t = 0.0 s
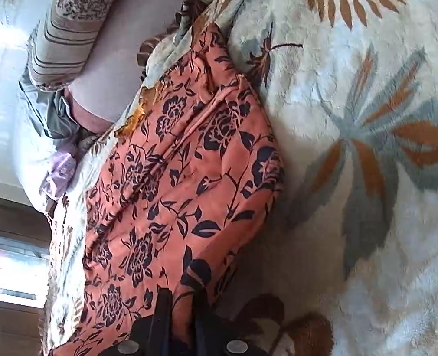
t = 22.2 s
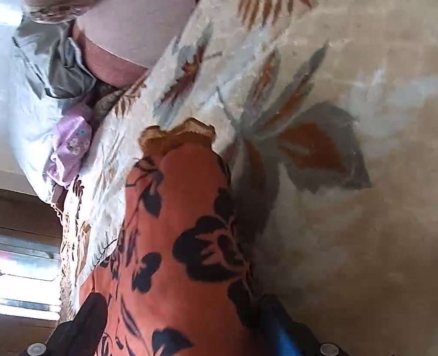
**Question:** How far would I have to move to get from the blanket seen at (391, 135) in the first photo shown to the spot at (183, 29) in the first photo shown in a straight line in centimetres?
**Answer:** 49.6 cm.

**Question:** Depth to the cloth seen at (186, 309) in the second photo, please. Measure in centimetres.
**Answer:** 9.3 cm.

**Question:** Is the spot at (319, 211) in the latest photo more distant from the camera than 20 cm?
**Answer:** Nope.

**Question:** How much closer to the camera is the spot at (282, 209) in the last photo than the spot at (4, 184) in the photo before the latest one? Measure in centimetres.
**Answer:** 103.0 cm.

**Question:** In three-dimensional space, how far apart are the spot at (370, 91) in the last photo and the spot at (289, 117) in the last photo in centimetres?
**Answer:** 6.0 cm.

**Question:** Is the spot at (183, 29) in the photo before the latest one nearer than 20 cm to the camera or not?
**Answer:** Nope.

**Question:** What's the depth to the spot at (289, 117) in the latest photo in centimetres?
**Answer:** 17.5 cm.

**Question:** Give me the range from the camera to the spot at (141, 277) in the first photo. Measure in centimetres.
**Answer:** 31.9 cm.

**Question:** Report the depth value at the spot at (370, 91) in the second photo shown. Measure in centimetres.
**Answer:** 12.9 cm.

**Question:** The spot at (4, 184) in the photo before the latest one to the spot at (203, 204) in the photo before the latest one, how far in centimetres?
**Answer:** 151.6 cm.

